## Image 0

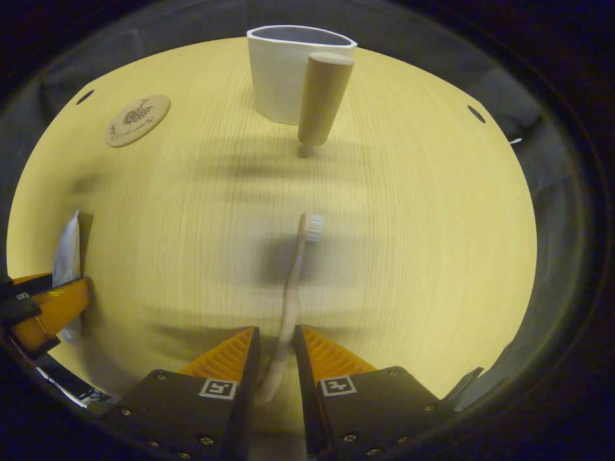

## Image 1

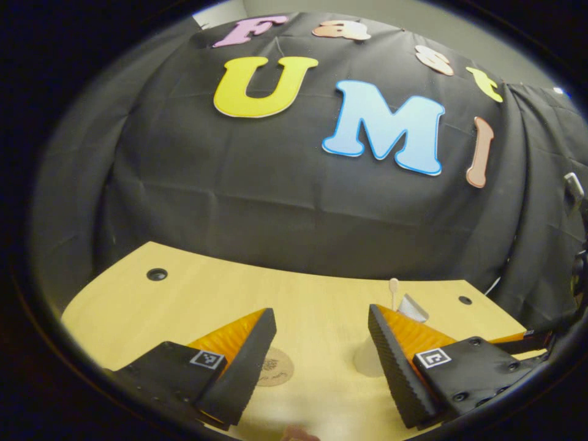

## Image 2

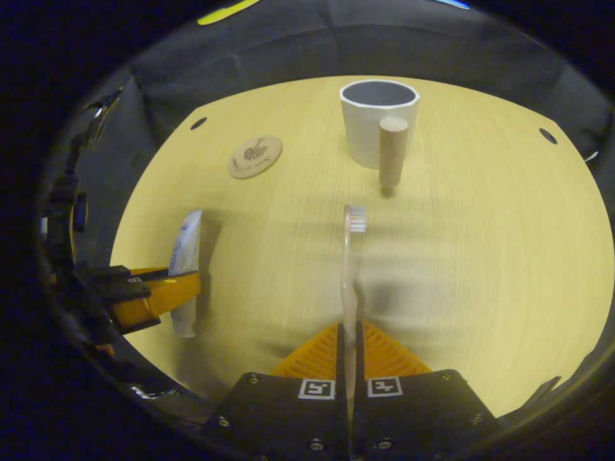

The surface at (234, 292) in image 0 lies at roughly 134mm from the camera.
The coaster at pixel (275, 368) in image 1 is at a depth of 238mm.
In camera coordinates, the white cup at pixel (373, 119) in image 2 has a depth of 151mm.
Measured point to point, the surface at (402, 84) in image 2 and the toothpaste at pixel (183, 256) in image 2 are 311mm apart.
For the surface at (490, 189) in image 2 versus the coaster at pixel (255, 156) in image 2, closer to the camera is the surface at (490, 189) in image 2.
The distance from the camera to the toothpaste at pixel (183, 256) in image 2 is 192mm.
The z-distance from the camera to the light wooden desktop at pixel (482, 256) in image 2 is 152mm.
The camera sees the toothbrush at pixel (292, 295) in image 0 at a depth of 138mm.
